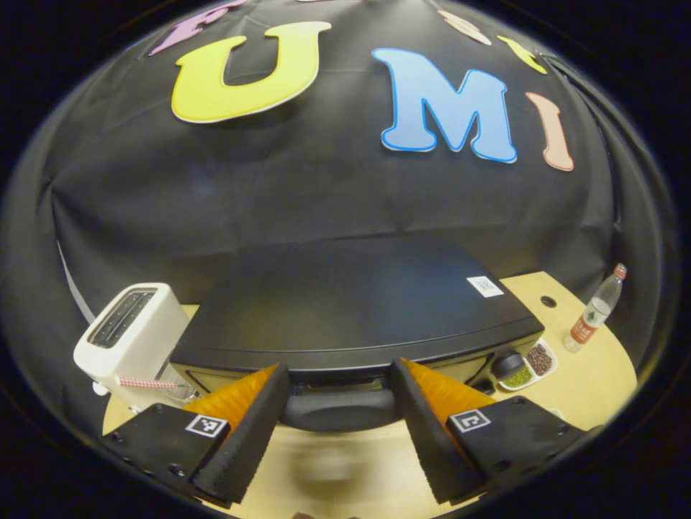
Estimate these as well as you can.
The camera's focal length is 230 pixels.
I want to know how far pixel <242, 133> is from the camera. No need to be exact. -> 31 cm
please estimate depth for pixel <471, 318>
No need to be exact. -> 17 cm
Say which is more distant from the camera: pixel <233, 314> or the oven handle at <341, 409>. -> pixel <233, 314>
